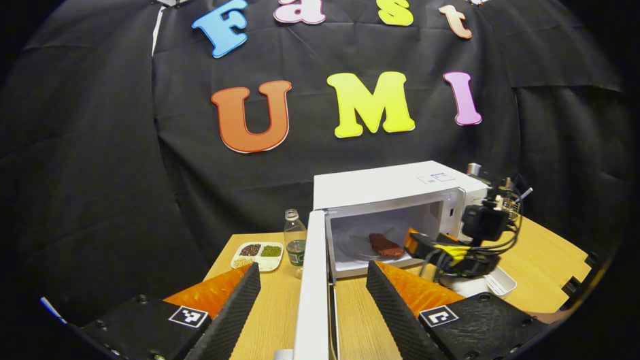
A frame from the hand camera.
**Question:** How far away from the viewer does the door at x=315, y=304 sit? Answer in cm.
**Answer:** Maybe 17.5 cm.

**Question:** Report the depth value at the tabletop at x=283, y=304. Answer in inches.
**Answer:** I'd estimate 16.2 in.

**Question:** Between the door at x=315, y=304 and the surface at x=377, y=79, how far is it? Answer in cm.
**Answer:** My estimate is 86.6 cm.

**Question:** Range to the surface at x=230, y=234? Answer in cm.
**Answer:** Depth: 80.5 cm.

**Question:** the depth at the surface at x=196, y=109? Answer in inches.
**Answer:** About 26.8 in.

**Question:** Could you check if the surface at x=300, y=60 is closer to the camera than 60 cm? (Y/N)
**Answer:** N

